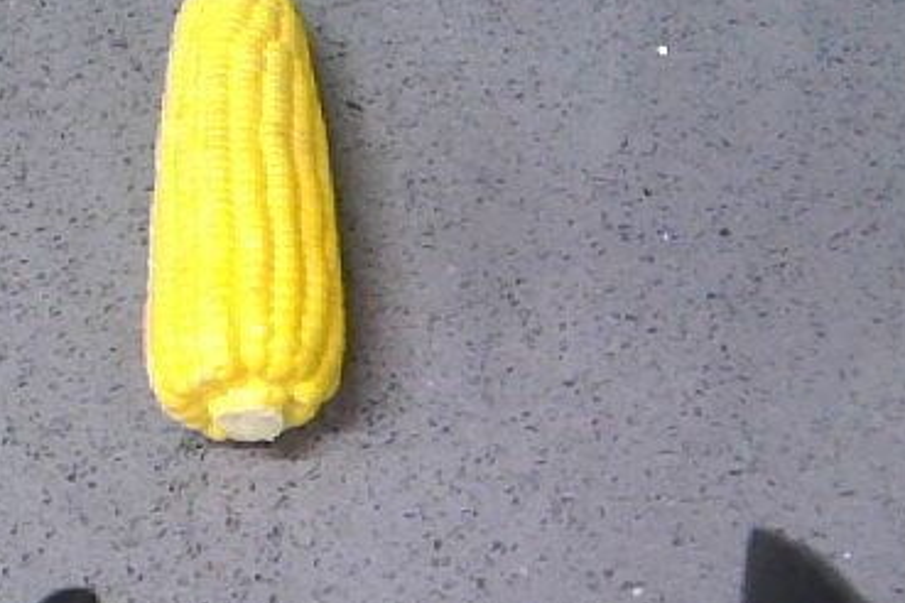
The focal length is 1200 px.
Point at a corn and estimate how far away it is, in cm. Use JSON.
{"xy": [244, 314], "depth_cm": 29.6}
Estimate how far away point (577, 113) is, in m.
0.392
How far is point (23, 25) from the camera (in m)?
0.421
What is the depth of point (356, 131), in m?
0.391
